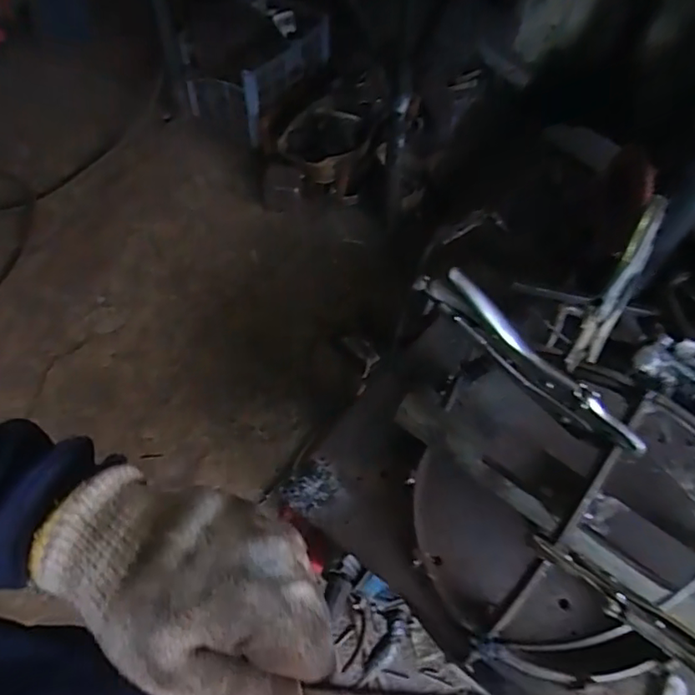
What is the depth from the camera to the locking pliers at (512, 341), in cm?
37.1
